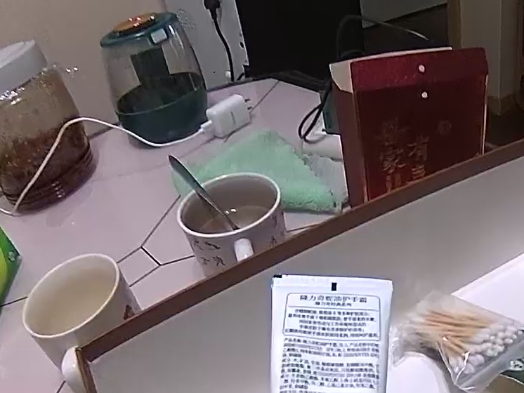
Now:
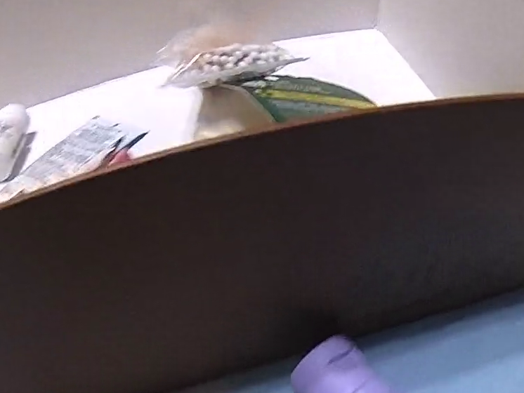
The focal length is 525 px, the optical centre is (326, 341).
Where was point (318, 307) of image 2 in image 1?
out of view
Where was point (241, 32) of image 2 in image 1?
[440, 291]
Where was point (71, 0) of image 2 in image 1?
hidden
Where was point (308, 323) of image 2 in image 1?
out of view
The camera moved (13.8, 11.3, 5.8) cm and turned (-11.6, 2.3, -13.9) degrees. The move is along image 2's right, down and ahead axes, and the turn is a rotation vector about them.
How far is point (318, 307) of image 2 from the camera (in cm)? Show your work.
Same point in image 1: out of view, so can't triangulate
Depth by eye: about 18.1 cm
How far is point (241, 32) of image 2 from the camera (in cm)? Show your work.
Same point in image 1: (440, 291)
Lens distortion: too large to triangulate
Depth by eye: about 29.8 cm
